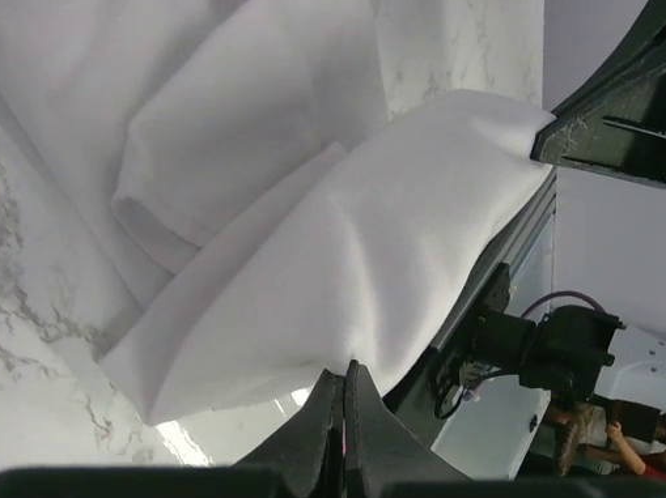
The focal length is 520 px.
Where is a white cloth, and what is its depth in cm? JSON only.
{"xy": [360, 277], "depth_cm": 17.6}
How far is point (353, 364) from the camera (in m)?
0.14
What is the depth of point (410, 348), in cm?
17.6
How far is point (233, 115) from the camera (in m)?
0.25
